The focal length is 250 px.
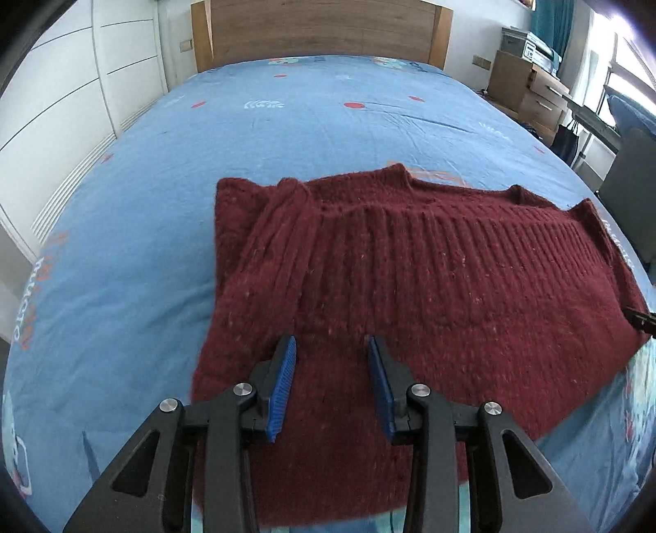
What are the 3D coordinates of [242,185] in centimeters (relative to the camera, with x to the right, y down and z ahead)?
(-7.2, -7.3, 18.4)

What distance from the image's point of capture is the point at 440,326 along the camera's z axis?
13.1cm

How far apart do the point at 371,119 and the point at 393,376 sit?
0.472 meters

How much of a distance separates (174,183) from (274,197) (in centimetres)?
20.9

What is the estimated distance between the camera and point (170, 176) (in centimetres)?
29.3

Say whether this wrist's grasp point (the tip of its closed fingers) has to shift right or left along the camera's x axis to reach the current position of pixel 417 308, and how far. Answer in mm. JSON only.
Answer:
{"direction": "right", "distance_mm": 49}

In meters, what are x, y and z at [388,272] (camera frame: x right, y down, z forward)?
(0.034, -0.002, 0.151)

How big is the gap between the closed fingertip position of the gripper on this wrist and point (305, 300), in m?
0.027

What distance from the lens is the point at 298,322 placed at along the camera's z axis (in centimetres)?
13.2

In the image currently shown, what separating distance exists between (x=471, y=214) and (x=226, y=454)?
229 mm

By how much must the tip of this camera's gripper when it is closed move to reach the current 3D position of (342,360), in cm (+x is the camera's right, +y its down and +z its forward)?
(0.5, 0.8, -0.8)

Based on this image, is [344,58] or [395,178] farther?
[344,58]

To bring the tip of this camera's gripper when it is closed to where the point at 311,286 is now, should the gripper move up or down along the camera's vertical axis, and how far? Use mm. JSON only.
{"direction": "up", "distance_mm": 29}

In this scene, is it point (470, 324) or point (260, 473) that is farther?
point (470, 324)

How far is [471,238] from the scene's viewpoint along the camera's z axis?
17.1 cm

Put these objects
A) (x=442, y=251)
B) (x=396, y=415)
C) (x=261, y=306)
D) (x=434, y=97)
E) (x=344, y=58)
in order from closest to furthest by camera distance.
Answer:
(x=396, y=415) → (x=261, y=306) → (x=442, y=251) → (x=434, y=97) → (x=344, y=58)

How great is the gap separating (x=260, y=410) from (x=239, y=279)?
8.5cm

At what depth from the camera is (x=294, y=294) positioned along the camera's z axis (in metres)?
0.138

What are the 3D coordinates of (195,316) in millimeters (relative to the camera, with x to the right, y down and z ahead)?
(-87, 26, 144)

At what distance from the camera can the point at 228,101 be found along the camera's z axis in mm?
495

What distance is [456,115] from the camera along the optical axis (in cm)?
50.9

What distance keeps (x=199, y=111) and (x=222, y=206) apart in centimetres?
52.3

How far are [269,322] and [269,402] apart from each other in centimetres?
5.9

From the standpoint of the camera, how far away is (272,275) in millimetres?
140

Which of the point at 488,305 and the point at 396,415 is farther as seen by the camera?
the point at 488,305

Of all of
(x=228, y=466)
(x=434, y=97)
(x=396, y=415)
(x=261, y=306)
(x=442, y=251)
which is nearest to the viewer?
(x=228, y=466)

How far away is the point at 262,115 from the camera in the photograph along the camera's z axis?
413 millimetres
